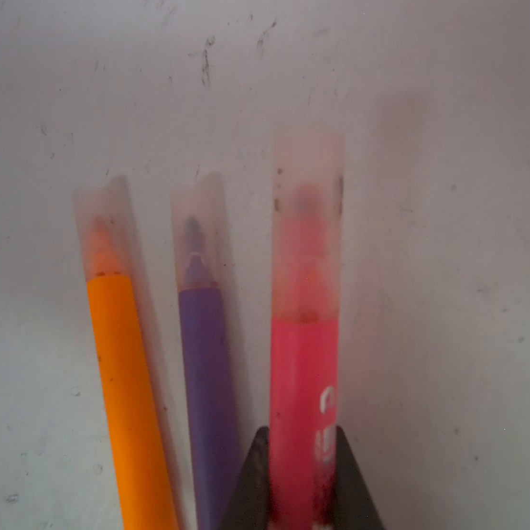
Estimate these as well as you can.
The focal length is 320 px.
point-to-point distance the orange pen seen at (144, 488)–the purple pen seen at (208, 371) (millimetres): 40
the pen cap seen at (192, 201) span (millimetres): 40
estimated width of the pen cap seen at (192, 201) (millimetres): 15
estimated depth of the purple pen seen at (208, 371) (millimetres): 108
